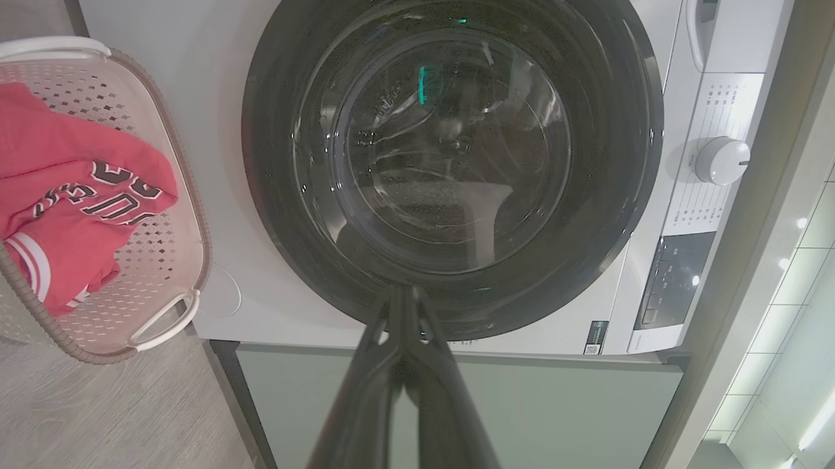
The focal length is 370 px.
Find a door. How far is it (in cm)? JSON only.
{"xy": [451, 158], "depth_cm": 49.1}
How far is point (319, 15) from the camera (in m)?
0.380
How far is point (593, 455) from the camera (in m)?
0.718
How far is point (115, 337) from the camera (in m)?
0.397
